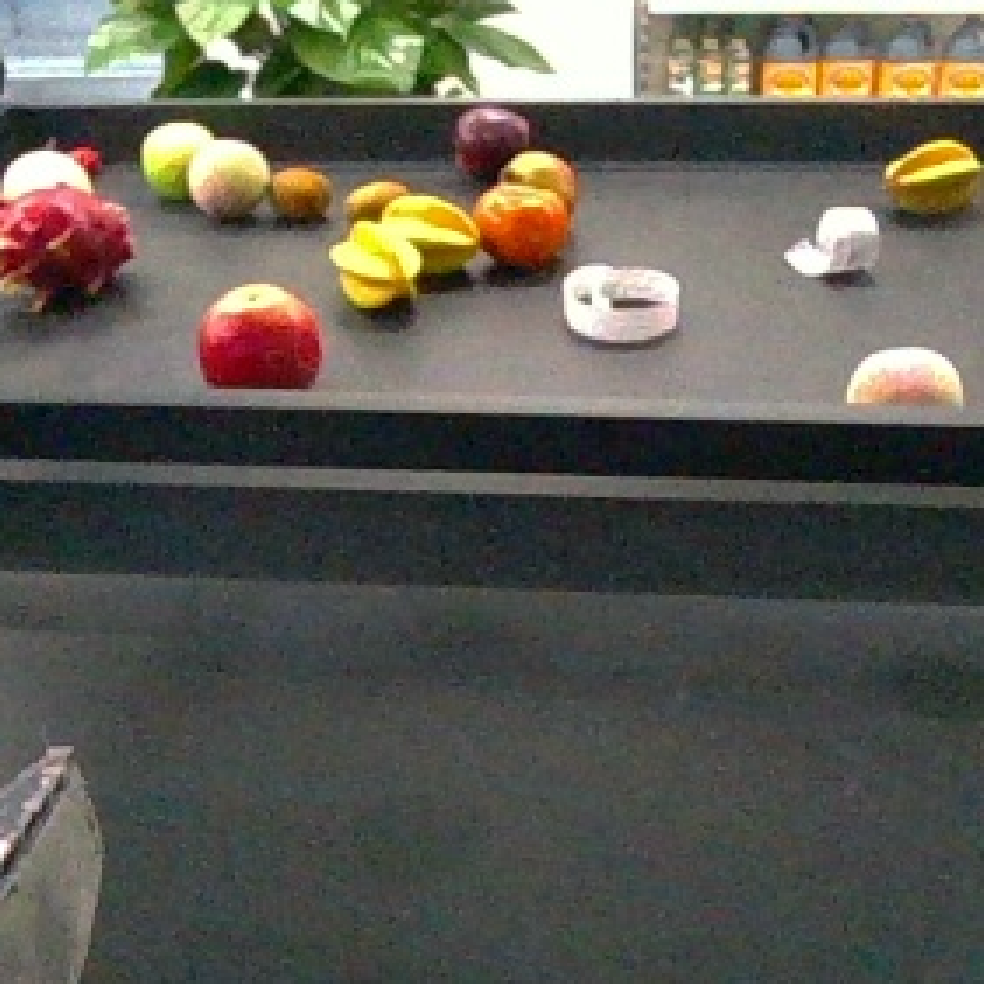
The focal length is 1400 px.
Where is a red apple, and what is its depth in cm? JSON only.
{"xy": [260, 330], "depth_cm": 103.4}
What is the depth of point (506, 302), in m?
1.210
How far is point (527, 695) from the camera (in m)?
0.766
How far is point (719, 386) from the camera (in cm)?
107.0
